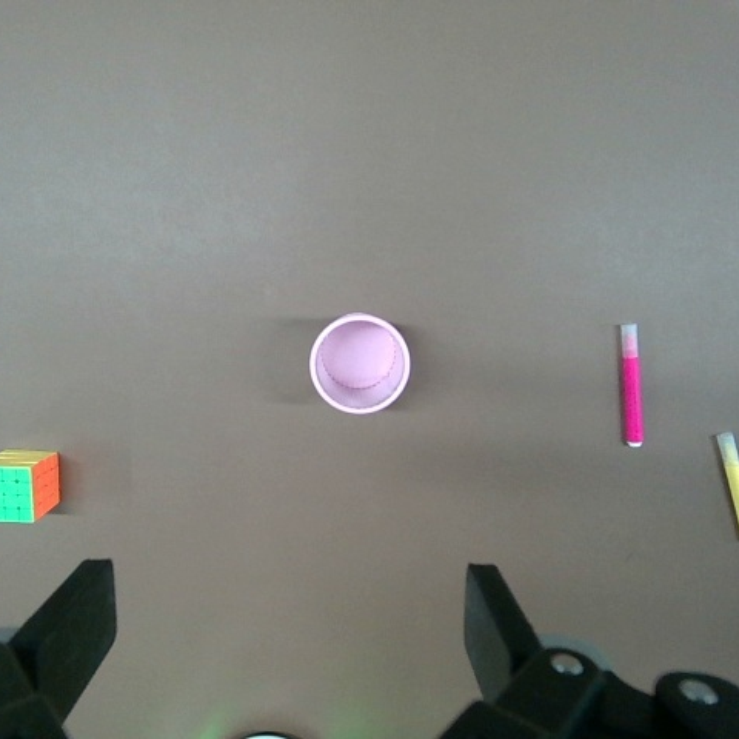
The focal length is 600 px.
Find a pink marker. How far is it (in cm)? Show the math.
Position in the image: (630, 385)
Endpoints: (630, 323), (632, 447)
Apparent span = √((632 - 630)² + (447 - 323)²) = 124 px
True span ≈ 13.2 cm
Depth = focal length × true span / apparent span = 600 × 13.2 / 124 = 63.9 cm
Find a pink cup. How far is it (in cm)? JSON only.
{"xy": [357, 362], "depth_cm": 63.5}
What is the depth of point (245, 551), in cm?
67.6
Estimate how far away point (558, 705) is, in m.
0.094
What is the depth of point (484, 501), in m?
0.658
